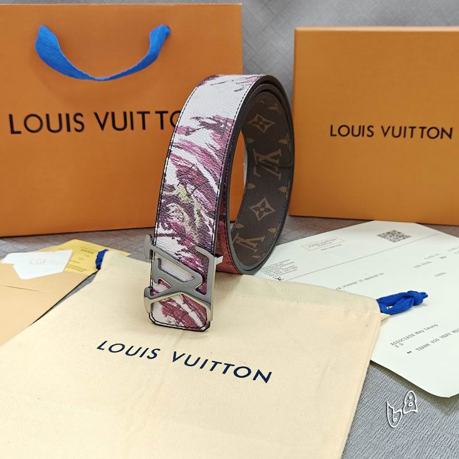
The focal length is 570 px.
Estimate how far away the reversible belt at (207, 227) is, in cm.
39.6
